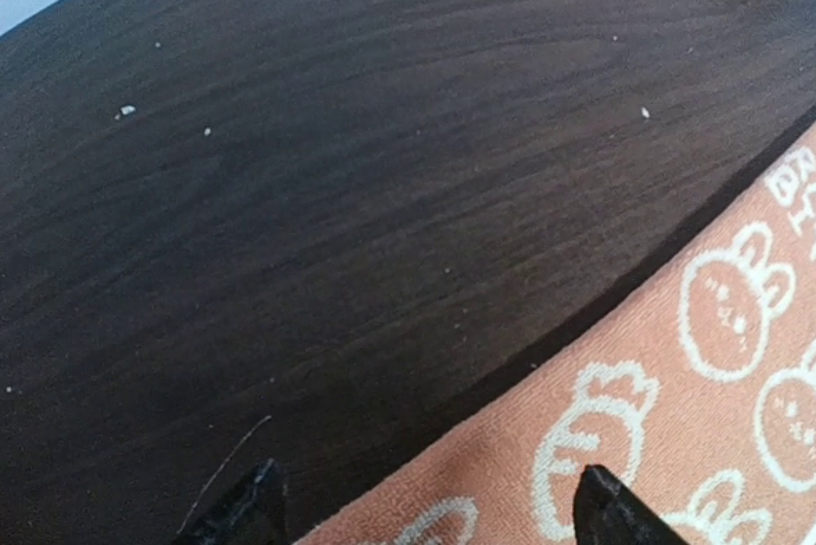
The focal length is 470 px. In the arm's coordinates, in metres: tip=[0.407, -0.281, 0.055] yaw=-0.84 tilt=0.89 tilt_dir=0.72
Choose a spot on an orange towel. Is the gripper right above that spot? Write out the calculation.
Orange towel: pixel (710, 390)
Spot straight below the gripper: (427, 485)
Gap right in the picture: about 0.098 m
Gap up in the picture: about 0.024 m
Picture right, in the arm's axes = (cos(yaw), sin(yaw)) = (cos(-0.84), sin(-0.84)) = (0.667, -0.745)
Picture up, in the arm's axes = (-sin(yaw), cos(yaw)) = (0.745, 0.667)
Move = gap right * picture right + gap up * picture up = 0.098 * (0.667, -0.745) + 0.024 * (0.745, 0.667) = (0.083, -0.057) m
Target = tip + move = (0.407, -0.281) + (0.083, -0.057) = (0.490, -0.338) m
Distance to move = sqrt(0.083^2 + (-0.057)^2) = 0.101 m
Lined up (within 0.02 m)? 0.101 >= 0.02, so no
